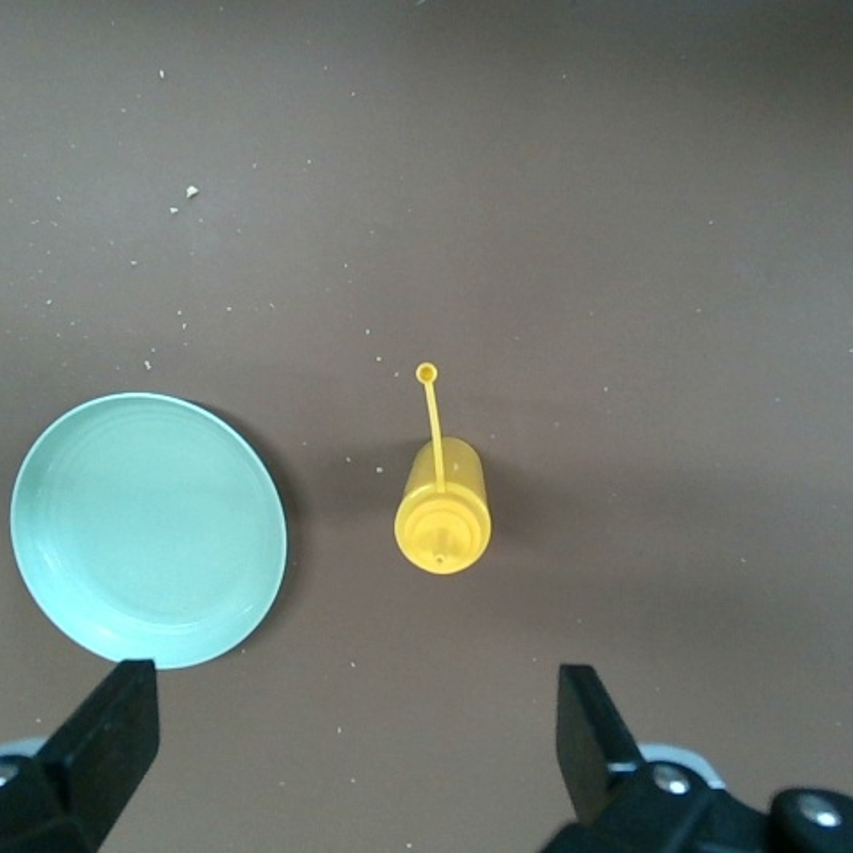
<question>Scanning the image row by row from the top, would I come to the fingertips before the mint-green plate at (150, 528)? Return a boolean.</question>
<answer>false</answer>
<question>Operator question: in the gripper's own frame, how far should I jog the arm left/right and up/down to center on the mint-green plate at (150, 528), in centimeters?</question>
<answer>17.4 cm left; 5.0 cm down</answer>
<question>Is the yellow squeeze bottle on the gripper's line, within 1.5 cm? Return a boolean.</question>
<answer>false</answer>
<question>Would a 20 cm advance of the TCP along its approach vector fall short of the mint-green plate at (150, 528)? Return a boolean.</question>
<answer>true</answer>
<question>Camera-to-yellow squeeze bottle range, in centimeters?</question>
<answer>33.3 cm</answer>
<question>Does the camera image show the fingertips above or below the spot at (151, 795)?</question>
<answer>above</answer>
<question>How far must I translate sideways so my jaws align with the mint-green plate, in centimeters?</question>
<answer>17.4 cm left</answer>
